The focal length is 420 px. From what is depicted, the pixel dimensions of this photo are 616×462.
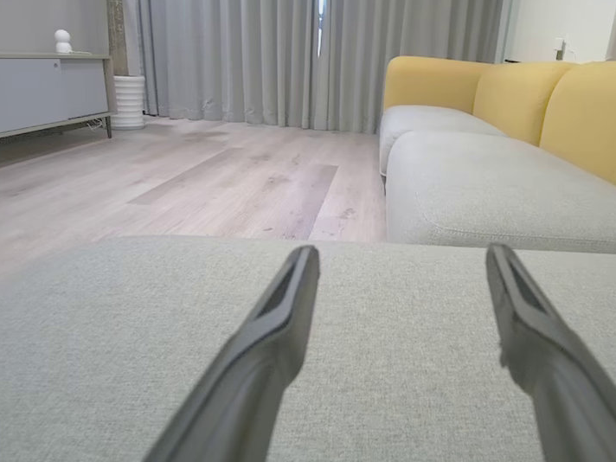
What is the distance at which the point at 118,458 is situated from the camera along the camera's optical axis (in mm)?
234

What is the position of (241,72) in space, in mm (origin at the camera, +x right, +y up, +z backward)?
(-539, 1334, -3705)

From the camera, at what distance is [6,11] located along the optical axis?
8.142 ft

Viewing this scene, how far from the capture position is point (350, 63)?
11.583ft

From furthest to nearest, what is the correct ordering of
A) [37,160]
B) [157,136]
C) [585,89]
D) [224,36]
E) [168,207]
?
[224,36], [157,136], [37,160], [168,207], [585,89]

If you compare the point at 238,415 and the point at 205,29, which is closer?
the point at 238,415

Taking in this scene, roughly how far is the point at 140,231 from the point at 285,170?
3.206ft

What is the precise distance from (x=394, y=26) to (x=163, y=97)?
6.682 feet

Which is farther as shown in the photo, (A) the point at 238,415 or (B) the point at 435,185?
(B) the point at 435,185

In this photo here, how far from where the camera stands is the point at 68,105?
2507 mm

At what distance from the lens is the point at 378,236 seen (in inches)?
58.39

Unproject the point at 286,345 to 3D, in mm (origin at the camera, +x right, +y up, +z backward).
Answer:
(-4, -21, -82)

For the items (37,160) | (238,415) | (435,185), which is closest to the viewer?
(238,415)

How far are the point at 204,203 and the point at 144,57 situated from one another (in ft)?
8.411

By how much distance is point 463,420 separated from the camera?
234mm

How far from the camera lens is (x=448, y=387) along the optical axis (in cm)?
25.8

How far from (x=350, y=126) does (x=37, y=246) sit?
2.755 meters

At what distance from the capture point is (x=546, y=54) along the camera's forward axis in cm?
220.7

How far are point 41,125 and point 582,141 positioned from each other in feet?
7.998

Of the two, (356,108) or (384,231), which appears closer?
(384,231)

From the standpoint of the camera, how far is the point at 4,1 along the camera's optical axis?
245.6 centimetres

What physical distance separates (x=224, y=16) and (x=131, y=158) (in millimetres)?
1781

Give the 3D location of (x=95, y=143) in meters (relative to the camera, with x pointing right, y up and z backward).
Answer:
(-1.228, 0.521, -2.770)
